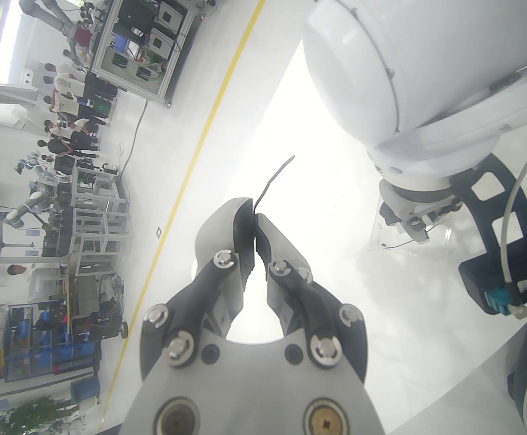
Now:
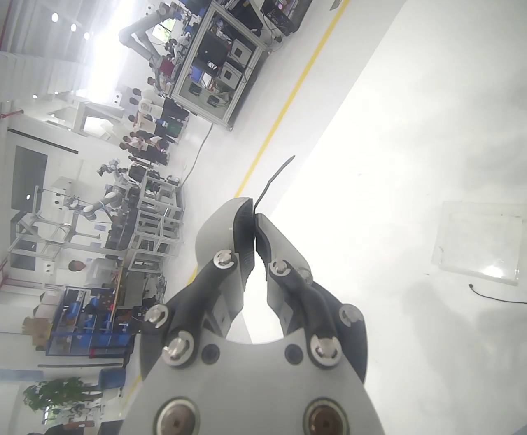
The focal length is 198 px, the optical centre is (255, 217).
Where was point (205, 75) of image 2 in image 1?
[131, 43]
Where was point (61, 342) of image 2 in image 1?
[18, 366]
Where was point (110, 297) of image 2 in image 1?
[61, 309]
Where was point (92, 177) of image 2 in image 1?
[10, 176]
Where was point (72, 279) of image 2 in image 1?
[13, 297]
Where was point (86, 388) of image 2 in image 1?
[60, 405]
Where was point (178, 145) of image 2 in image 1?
[109, 127]
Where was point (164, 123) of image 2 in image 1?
[89, 102]
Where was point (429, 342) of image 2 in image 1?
[372, 313]
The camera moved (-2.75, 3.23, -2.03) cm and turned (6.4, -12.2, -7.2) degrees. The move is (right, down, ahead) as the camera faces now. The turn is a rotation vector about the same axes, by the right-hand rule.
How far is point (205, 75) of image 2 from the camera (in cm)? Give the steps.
Match in image 1: (131, 43)
Lens distortion: too large to triangulate
Estimated depth ≈ 272.8 cm
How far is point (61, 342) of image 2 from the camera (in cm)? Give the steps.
Match in image 1: (18, 366)
Lens distortion: too large to triangulate
Estimated depth ≈ 368.4 cm
